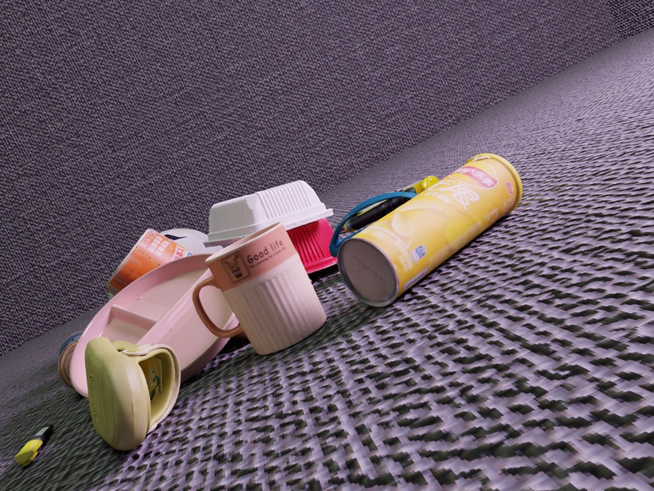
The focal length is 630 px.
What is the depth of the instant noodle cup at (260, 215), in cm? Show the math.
Edges: (205, 244), (331, 209)
True size across the line of sight ~ 18.2 cm
Size in the image = sqrt((331 - 205)**2 + (244 - 209)**2) = 131 px
Depth = focal length * true size / size in the image = 630 * 18.2 / 131 = 87.5 cm
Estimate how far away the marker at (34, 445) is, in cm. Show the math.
Edges: (50, 424), (19, 464)
True size across the line of sight ~ 5.6 cm
Size in the image = sqrt((50 - 19)**2 + (464 - 424)**2) = 51 px
Depth = focal length * true size / size in the image = 630 * 5.6 / 51 = 69.2 cm
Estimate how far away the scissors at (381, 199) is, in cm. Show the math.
Edges: (349, 211), (425, 185)
True size across the line of sight ~ 16.3 cm
Size in the image = sqrt((425 - 349)**2 + (211 - 185)**2) = 80 px
Depth = focal length * true size / size in the image = 630 * 16.3 / 80 = 128.4 cm
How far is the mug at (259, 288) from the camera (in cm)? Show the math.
Edges: (230, 245), (279, 351)
True size across the line of sight ~ 11.5 cm
Size in the image = sqrt((279 - 230)**2 + (351 - 245)**2) = 117 px
Depth = focal length * true size / size in the image = 630 * 11.5 / 117 = 61.9 cm
